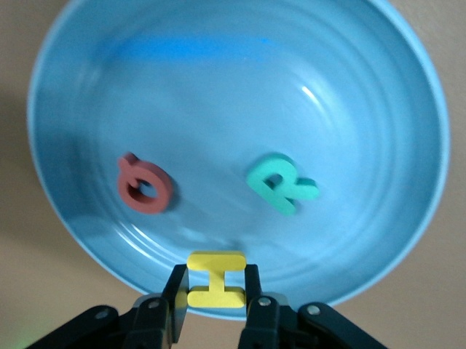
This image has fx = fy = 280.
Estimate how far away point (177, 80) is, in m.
0.135
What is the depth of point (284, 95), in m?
0.133
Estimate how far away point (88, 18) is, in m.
0.112
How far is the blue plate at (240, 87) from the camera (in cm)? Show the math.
Real size ≈ 19.2 cm
Edges: (33, 154), (448, 154)
Size in pixels = 448 - 33 = 415 px
Distance = focal length × real size / size in pixels = 280 × 19.2 / 415 = 13.0 cm
